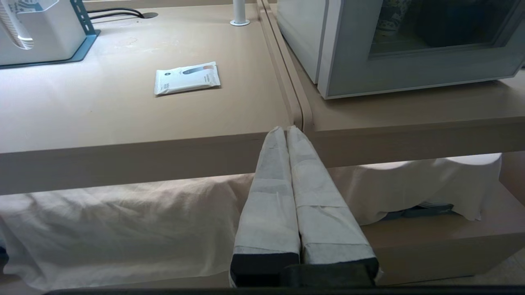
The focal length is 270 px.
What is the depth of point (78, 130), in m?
0.429
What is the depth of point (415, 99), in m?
0.482
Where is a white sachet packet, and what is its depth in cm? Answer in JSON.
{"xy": [194, 77], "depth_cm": 53.2}
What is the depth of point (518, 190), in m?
0.910
